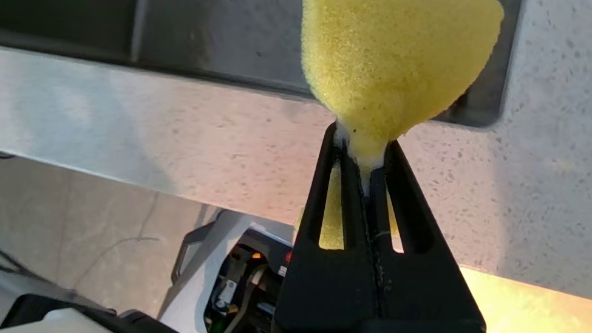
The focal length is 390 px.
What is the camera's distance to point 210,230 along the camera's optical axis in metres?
1.109

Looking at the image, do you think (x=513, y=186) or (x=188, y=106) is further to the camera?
(x=188, y=106)

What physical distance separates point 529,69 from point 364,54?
220 millimetres

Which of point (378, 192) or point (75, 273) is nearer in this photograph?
point (378, 192)

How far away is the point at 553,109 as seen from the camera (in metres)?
0.258

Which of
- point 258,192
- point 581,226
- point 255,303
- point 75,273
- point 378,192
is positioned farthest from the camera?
point 75,273

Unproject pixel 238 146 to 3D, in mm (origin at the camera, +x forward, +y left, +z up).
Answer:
(331, 48, 17)

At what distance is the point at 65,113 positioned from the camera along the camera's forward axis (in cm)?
38.2

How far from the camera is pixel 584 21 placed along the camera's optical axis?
0.247 metres

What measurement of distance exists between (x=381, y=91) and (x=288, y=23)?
1.508 feet

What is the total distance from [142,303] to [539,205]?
1485mm

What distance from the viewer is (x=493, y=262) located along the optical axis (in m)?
0.280

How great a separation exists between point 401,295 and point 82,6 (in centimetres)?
57.3

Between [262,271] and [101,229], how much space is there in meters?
0.772

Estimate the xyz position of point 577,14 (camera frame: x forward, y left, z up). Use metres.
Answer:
(0.248, -0.191, 0.103)

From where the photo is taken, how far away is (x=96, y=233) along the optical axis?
151.8 cm

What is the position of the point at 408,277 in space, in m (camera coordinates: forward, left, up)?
(0.075, -0.022, -0.021)

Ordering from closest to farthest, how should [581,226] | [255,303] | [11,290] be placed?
1. [581,226]
2. [11,290]
3. [255,303]

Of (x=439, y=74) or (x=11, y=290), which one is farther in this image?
(x=11, y=290)

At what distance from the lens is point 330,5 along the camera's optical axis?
101 millimetres

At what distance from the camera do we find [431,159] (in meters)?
0.286

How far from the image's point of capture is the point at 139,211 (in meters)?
1.456

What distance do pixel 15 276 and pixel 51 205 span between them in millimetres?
1303
